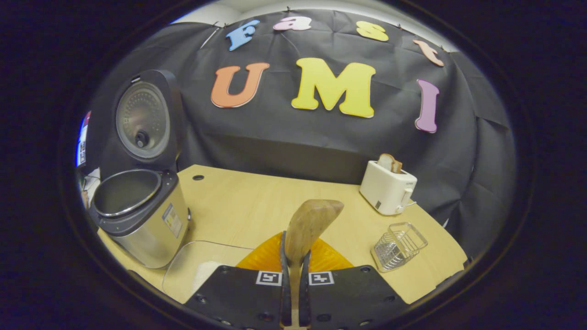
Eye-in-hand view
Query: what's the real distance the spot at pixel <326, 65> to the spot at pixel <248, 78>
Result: 381 millimeters
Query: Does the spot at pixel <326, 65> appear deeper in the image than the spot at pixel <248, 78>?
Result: No
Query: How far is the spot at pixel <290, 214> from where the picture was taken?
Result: 407 millimeters
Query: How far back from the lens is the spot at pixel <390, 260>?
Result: 214 millimeters
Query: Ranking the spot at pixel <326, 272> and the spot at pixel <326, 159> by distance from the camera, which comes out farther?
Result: The spot at pixel <326, 159>
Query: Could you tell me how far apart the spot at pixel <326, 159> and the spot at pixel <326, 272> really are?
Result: 609 millimeters
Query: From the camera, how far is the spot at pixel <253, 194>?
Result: 495 millimeters
